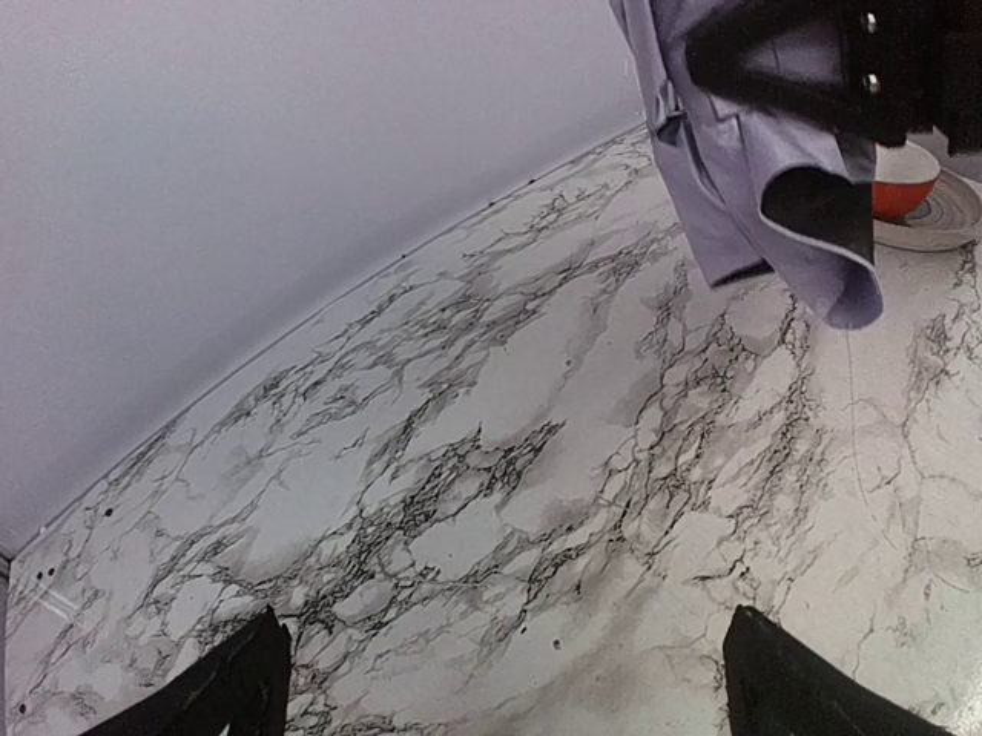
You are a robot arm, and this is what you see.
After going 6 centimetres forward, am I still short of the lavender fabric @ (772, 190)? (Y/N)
Y
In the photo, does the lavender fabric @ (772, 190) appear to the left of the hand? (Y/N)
N
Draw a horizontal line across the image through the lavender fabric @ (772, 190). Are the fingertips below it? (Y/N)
Y
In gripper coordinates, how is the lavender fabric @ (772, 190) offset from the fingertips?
right 9.8 centimetres, up 8.1 centimetres, forward 11.4 centimetres
